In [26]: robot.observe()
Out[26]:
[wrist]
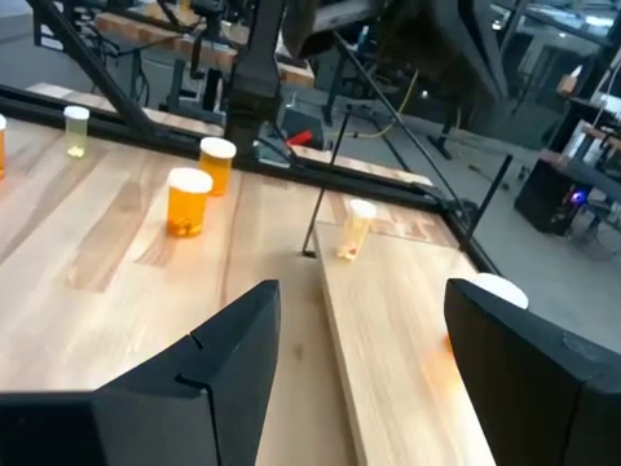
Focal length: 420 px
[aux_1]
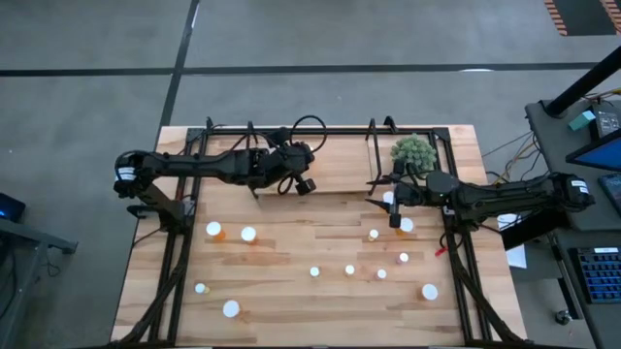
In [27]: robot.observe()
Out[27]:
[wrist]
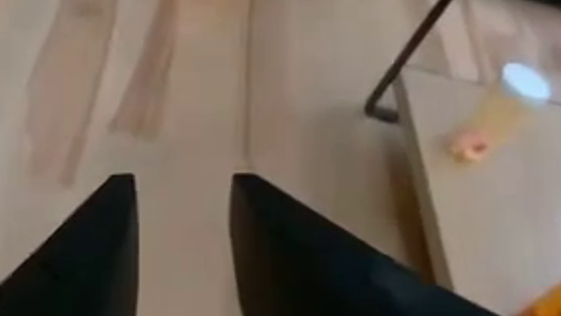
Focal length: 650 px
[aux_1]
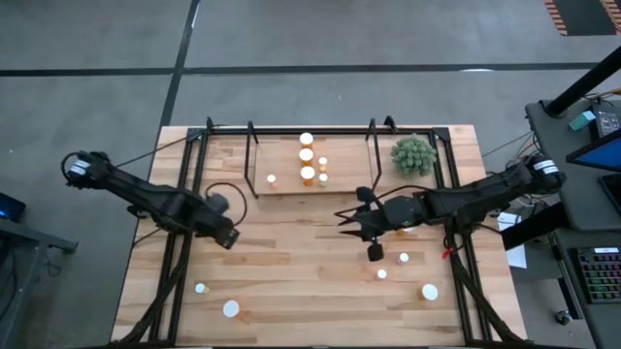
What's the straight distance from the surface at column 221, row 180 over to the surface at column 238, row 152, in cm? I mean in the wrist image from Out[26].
11.1 cm
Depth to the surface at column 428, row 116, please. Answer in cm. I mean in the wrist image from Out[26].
482.3 cm
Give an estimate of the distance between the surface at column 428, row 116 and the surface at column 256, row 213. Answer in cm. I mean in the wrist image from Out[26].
469.0 cm
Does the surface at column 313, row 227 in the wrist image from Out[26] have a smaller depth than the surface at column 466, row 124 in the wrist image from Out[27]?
no
